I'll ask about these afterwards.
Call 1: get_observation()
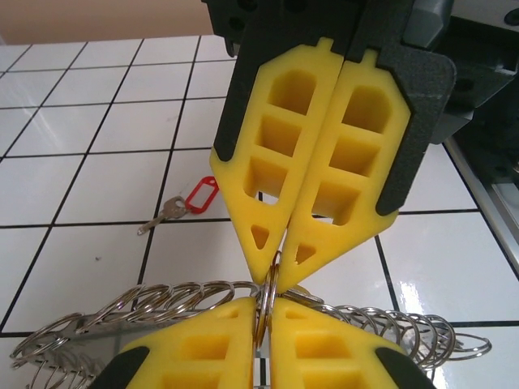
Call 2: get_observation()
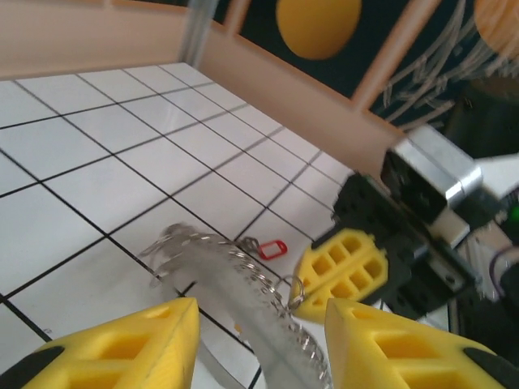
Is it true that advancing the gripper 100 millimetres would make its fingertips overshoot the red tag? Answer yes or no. No
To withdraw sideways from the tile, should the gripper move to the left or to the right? right
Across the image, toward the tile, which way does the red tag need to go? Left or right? left
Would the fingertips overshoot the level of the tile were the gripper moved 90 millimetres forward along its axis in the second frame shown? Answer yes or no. No
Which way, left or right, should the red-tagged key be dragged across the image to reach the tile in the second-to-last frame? right
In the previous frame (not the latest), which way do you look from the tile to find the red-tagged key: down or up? up
